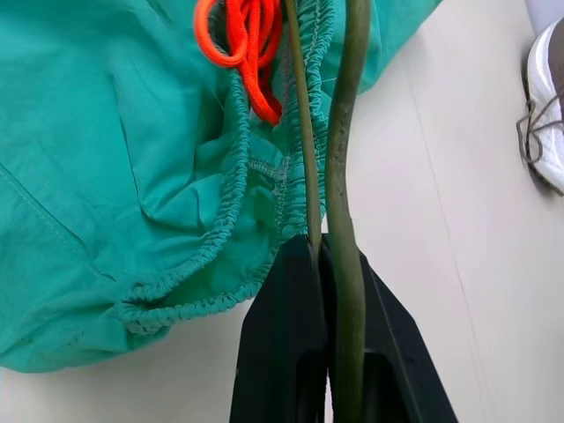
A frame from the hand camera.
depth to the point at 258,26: 14.5 centimeters
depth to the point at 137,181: 16.3 centimeters
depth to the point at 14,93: 15.0 centimeters
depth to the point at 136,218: 16.1 centimeters
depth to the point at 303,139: 9.9 centimeters
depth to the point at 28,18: 15.5 centimeters
